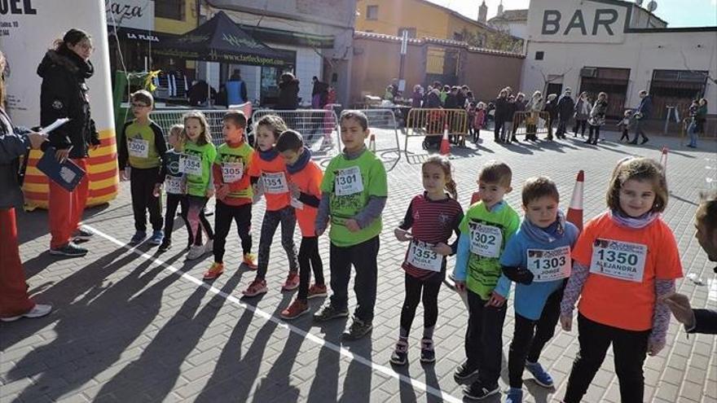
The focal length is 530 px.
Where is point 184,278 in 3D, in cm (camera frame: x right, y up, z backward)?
(-172, -76, -529)

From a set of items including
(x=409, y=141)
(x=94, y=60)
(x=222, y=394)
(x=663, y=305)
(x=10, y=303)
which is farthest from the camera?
(x=409, y=141)

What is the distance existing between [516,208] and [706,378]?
510 centimetres

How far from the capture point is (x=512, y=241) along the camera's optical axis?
3.17m

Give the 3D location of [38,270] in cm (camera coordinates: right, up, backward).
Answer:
(-313, -68, -523)

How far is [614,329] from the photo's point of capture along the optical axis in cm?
290

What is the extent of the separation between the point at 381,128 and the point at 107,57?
10.0 m

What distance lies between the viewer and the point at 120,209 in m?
7.50

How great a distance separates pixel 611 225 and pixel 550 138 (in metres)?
18.6

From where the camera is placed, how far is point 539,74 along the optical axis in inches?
1308

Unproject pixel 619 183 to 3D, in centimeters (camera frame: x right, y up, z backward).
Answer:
(138, 9, -281)

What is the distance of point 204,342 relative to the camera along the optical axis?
408 centimetres

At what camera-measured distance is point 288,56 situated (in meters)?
13.8

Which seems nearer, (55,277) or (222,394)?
(222,394)

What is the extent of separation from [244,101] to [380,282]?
1059cm

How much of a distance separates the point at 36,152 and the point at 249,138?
12.9ft

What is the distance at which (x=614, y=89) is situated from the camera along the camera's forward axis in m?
30.8

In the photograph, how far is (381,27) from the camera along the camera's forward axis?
45375 mm

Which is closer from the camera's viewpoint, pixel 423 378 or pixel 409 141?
pixel 423 378

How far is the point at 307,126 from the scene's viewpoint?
12.0 m

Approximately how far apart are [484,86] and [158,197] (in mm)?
29239

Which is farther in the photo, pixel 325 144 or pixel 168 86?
pixel 168 86

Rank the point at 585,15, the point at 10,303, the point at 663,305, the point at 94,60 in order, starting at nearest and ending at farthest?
the point at 663,305
the point at 10,303
the point at 94,60
the point at 585,15
